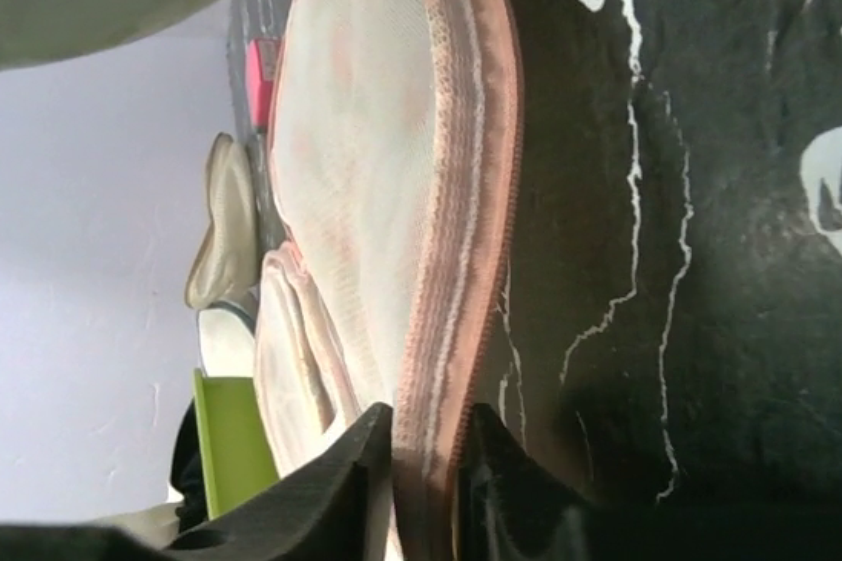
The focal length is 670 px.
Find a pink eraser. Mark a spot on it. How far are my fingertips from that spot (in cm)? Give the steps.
Where the fingertips would meet: at (422, 414), depth ≈ 14.9 cm
Pink eraser: at (261, 51), depth ≈ 40.8 cm
Ahead = object depth - fingertip depth = 40.8 - 14.9 = 25.9 cm
Right of the fingertips ≈ -11.4 cm
Down from the fingertips ≈ -19.4 cm
Distance = sqrt(ahead^2 + right^2 + down^2) = sqrt(25.9^2 + (-11.4)^2 + (-19.4)^2) = 34.3 cm
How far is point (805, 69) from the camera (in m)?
0.073
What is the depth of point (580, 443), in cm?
13.0
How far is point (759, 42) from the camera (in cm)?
7.8
